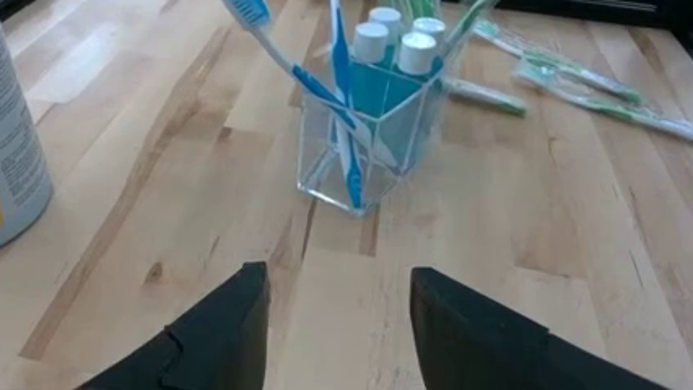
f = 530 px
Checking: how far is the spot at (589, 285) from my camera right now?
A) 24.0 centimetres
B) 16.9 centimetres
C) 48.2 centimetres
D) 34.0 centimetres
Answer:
D
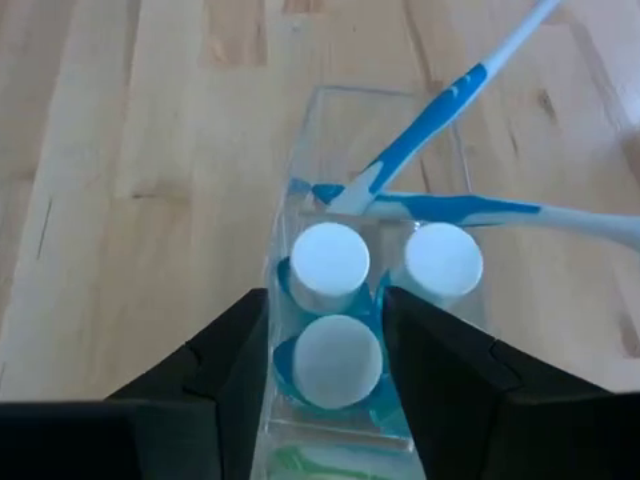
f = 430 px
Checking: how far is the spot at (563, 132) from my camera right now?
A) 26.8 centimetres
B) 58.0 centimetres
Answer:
A
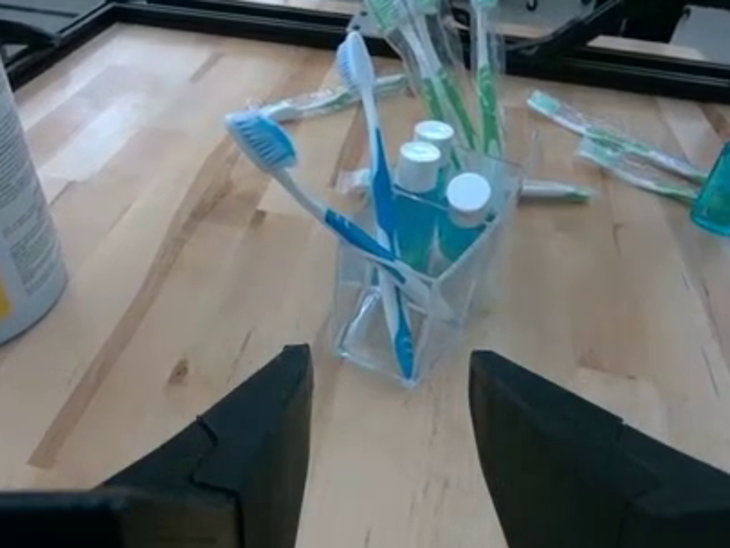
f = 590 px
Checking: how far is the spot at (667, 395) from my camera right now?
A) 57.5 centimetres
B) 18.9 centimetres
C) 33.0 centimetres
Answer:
C
